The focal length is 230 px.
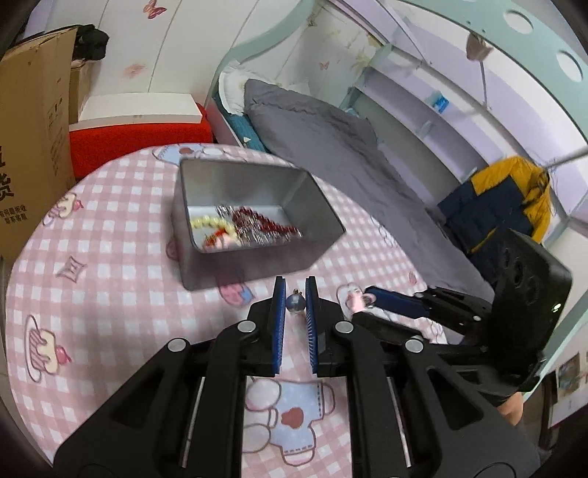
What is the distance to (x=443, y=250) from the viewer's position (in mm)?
947

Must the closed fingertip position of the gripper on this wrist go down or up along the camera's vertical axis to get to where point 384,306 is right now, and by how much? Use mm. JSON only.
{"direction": "down", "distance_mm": 32}

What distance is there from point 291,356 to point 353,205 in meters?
0.29

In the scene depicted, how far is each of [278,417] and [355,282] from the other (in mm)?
186

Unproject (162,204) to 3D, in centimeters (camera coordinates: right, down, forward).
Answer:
(-13.8, -2.3, 20.5)

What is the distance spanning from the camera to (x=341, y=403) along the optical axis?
0.523ft

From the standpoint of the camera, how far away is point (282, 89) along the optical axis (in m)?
1.11

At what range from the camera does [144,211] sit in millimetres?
189

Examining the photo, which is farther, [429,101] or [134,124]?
[429,101]

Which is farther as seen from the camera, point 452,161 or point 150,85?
point 452,161

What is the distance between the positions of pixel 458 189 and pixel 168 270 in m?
1.36

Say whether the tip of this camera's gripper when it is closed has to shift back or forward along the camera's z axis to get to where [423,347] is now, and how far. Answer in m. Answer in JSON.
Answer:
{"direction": "back", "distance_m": 0.069}

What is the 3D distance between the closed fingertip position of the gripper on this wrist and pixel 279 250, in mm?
48

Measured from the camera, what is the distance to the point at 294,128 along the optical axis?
1007mm

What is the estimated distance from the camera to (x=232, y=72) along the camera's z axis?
103.5 cm

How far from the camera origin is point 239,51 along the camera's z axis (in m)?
0.97

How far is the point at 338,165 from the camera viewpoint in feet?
3.20

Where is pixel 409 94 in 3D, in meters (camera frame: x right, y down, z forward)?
(0.849, -0.985, 1.331)

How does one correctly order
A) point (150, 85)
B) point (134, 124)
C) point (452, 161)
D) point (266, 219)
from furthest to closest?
point (452, 161), point (150, 85), point (134, 124), point (266, 219)

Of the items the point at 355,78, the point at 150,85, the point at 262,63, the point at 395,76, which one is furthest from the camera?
the point at 355,78

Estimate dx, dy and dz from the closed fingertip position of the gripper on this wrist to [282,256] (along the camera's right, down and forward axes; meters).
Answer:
(-0.011, -0.010, 0.056)

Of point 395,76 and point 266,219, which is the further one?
point 395,76

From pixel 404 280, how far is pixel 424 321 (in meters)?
0.08

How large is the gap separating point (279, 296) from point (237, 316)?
0.10 meters

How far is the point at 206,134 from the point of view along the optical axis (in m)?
1.00

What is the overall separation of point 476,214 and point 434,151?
54.0cm

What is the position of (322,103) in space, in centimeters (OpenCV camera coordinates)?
(17.0, -77.4, 127.4)
